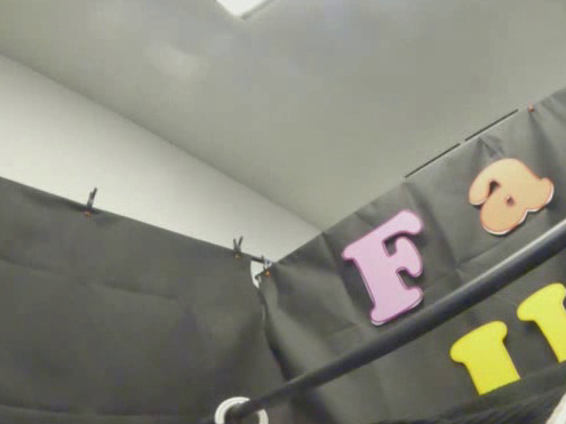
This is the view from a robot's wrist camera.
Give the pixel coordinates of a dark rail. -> (527, 262)
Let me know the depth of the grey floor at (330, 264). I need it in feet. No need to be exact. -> I don't see any grey floor in this image.
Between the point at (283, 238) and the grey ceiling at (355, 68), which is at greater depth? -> The point at (283, 238)
